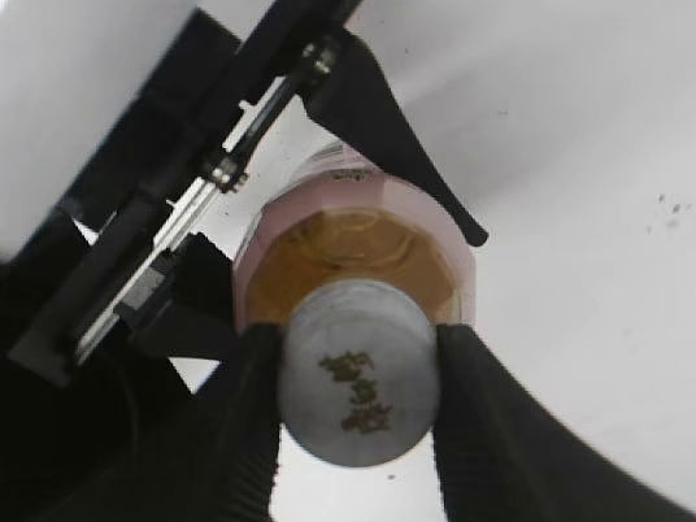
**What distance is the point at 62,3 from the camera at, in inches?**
Around 3 in.

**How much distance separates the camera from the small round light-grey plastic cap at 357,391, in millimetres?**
Estimated at 111 mm.

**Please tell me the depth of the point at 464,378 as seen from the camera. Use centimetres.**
It's about 10 cm away.

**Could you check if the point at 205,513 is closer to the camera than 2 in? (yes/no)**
No.

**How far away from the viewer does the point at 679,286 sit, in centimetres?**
33 cm or so.

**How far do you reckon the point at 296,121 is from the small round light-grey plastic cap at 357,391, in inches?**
Roughly 9 in.

